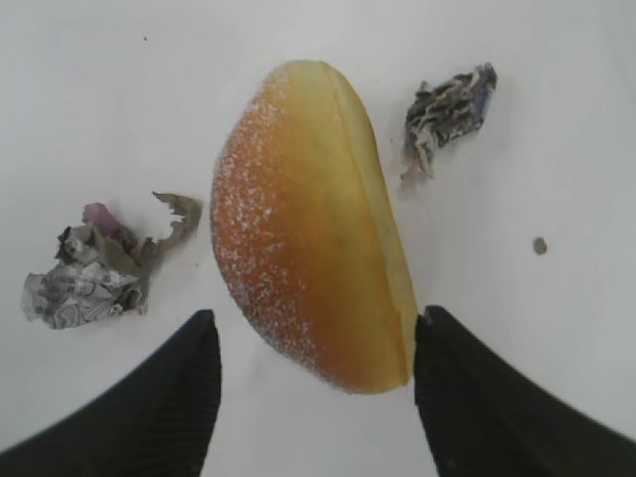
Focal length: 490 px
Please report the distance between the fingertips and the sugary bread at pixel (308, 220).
1.4 in
